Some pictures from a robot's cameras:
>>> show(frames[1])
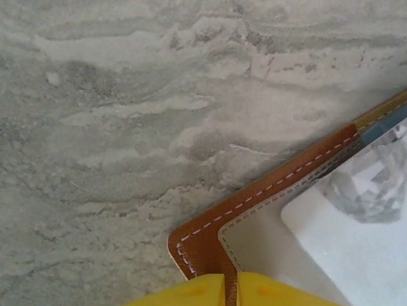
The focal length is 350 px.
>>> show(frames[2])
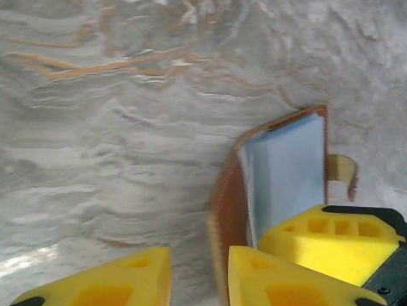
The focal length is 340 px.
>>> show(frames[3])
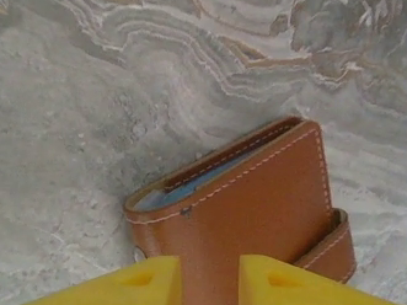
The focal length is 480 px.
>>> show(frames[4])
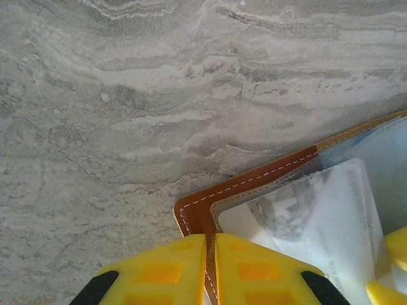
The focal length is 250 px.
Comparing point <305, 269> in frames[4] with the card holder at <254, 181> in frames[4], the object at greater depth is the card holder at <254, 181> in frames[4].
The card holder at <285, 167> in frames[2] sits 0.201 m from the camera.
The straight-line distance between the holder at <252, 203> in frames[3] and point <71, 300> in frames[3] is 0.084 m.
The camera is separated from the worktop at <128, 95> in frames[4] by 0.079 m.
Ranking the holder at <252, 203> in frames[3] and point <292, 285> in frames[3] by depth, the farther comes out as the holder at <252, 203> in frames[3].
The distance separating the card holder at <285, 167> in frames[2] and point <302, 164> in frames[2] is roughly 0.018 m.
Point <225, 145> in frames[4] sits 0.089 m from the camera.
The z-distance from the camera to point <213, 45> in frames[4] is 0.081 m.
